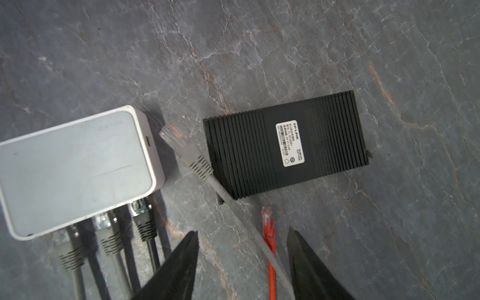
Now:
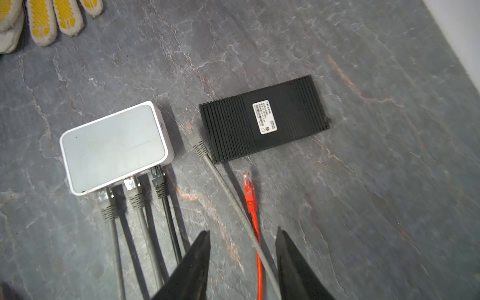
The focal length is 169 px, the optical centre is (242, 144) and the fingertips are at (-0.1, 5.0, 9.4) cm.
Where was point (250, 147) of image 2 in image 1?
[269, 182]
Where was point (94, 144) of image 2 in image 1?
[46, 165]
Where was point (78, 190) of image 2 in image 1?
[21, 233]
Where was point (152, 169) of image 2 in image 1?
[133, 202]
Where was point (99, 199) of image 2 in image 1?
[56, 242]
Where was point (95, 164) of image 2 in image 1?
[48, 195]
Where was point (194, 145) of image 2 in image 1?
[192, 162]
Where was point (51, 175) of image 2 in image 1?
out of view
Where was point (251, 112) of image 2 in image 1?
[273, 135]
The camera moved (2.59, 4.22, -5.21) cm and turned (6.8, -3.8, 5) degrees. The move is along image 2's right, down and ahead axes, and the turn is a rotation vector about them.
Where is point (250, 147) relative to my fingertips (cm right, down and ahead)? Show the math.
In image 1: (269, 182)
Lens distortion: small
Corrected for the turn = (269, 182) rotated by (-6.8, 3.8, -5) degrees = (286, 201)
Disparity in y = 201 − 147 = 54 px
Pixels from centre = 201 − 144 = 57 px
Depth = (focal length × move down − pixels from centre × move ahead) / disparity = (169 × 4.22 − 57 × (-5.21)) / 54 = (713.18 − (-296.97)) / 54 = 1010.15 / 54 = 18.7 cm
Right of the camera = (x − centre x) × depth / focal length = (250 − 242) × 18.7 / 169 = 0.9 cm
Down from the camera = (y − centre y) × depth / focal length = (147 − 144) × 18.7 / 169 = 0.3 cm
Offset = (right, down, depth) − fingertips = (0.9, 0.3, 18.7) − (-0.1, 5.0, 9.4) = (1.0, -4.7, 9.3) cm
Between the fingers? no
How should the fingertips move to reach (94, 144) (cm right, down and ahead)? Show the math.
In image 1: (46, 165)
Lens distortion: small
Corrected for the turn = (46, 165) rotated by (-6.8, 3.8, -5) degrees = (69, 199)
Disparity in y = 199 − 144 = 55 px
Pixels from centre = 199 − 144 = 55 px
Depth = (focal length × move down − pixels from centre × move ahead) / disparity = (169 × 4.22 − 55 × (-5.21)) / 55 = (713.18 − (-286.55)) / 55 = 999.73 / 55 = 18.2 cm
Right of the camera = (x − centre x) × depth / focal length = (94 − 242) × 18.2 / 169 = -15.9 cm
Down from the camera = (y − centre y) × depth / focal length = (144 − 144) × 18.2 / 169 = 0.0 cm
Offset = (right, down, depth) − fingertips = (-15.9, 0.0, 18.2) − (-0.1, 5.0, 9.4) = (-15.8, -5.0, 8.8) cm
Between the fingers? no
